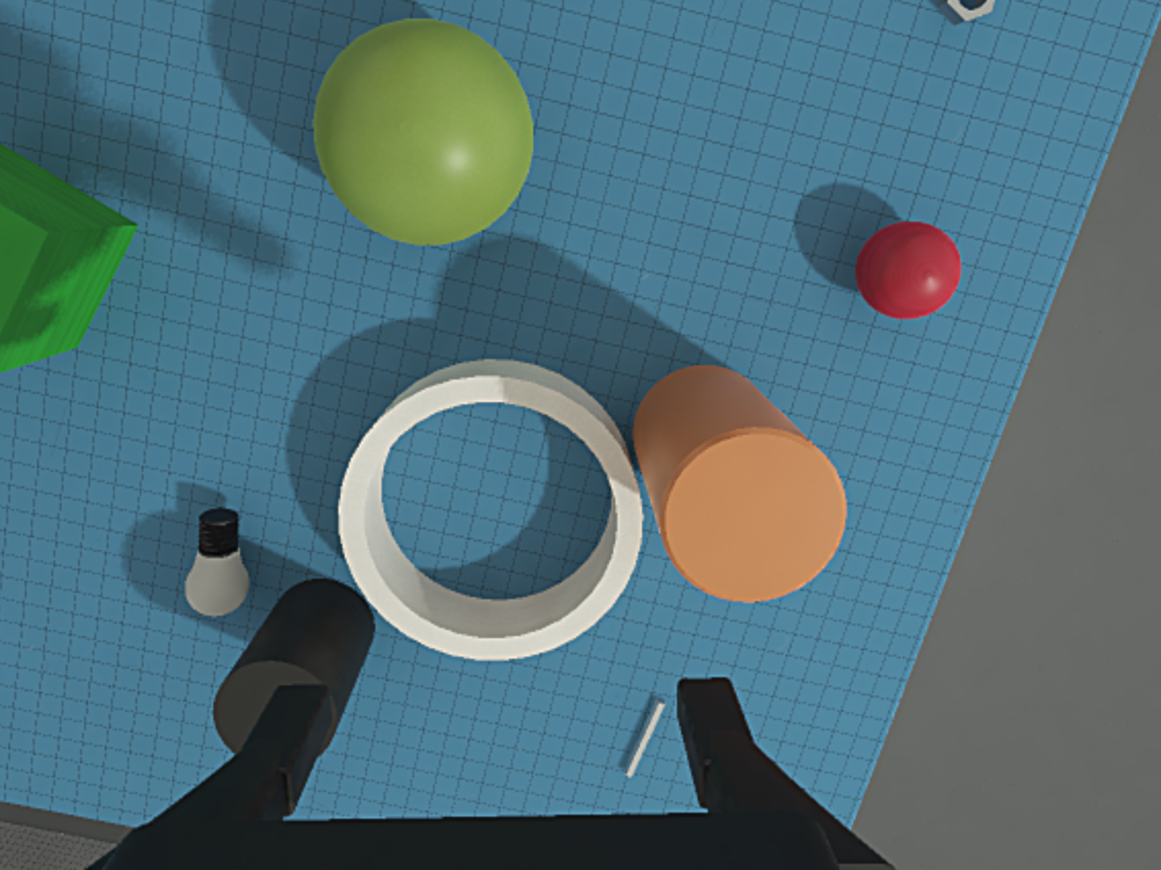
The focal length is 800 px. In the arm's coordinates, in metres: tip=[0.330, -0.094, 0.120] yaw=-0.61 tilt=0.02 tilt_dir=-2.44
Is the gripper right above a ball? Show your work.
Ball: pixel (423, 132)
Spot straight below the gripper: (528, 472)
Error right in the image ~ -0.019 m
Error up in the image ~ 0.102 m
Image right, in the arm's axes = (cos(yaw), sin(yaw)) = (cos(-0.61), sin(-0.61)) = (0.820, -0.573)
Image up, in the arm's axes = (-sin(yaw), cos(yaw)) = (0.573, 0.820)
Move = error right * image right + error up * image up = -0.019 * (0.820, -0.573) + 0.102 * (0.573, 0.820) = (0.043, 0.095) m
Goal = tip + move = (0.330, -0.094) + (0.043, 0.095) = (0.373, 0.001) m
Distance to move = sqrt(0.043**2 + 0.095**2) = 0.104 m
Lined up (within 0.02 m)? 0.104 >= 0.02, so no
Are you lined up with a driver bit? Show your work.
Driver bit: pixel (645, 737)
Spot straight below the gripper: (528, 472)
Error right in the image ~ 0.039 m
Error up in the image ~ -0.097 m
Image right, in the arm's axes = (cos(yaw), sin(yaw)) = (cos(-0.61), sin(-0.61)) = (0.820, -0.573)
Image up, in the arm's axes = (-sin(yaw), cos(yaw)) = (0.573, 0.820)
Move = error right * image right + error up * image up = 0.039 * (0.820, -0.573) + (-0.097) * (0.573, 0.820) = (-0.024, -0.102) m
Goal = tip + move = (0.330, -0.094) + (-0.024, -0.102) = (0.306, -0.196) m
Distance to move = sqrt((-0.024)**2 + (-0.102)**2) = 0.105 m
Lined up (within 0.02 m)? 0.105 >= 0.02, so no
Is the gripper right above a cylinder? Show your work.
Cylinder: pixel (735, 487)
Spot straight below the gripper: (528, 472)
Error right in the image ~ 0.051 m
Error up in the image ~ 0.021 m
Image right, in the arm's axes = (cos(yaw), sin(yaw)) = (cos(-0.61), sin(-0.61)) = (0.820, -0.573)
Image up, in the arm's axes = (-sin(yaw), cos(yaw)) = (0.573, 0.820)
Move = error right * image right + error up * image up = 0.051 * (0.820, -0.573) + 0.021 * (0.573, 0.820) = (0.054, -0.012) m
Goal = tip + move = (0.330, -0.094) + (0.054, -0.012) = (0.384, -0.106) m
Distance to move = sqrt(0.054**2 + (-0.012)**2) = 0.055 m
Lined up (within 0.02 m)? 0.055 >= 0.02, so no
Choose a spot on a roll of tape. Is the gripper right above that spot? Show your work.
Roll of tape: pixel (460, 612)
Spot straight below the gripper: (528, 472)
Error right in the image ~ -0.023 m
Error up in the image ~ -0.044 m
Image right, in the arm's axes = (cos(yaw), sin(yaw)) = (cos(-0.61), sin(-0.61)) = (0.820, -0.573)
Image up, in the arm's axes = (-sin(yaw), cos(yaw)) = (0.573, 0.820)
Move = error right * image right + error up * image up = -0.023 * (0.820, -0.573) + (-0.044) * (0.573, 0.820) = (-0.044, -0.023) m
Goal = tip + move = (0.330, -0.094) + (-0.044, -0.023) = (0.286, -0.117) m
Distance to move = sqrt((-0.044)**2 + (-0.023)**2) = 0.050 m
Lined up (within 0.02 m)? 0.050 >= 0.02, so no
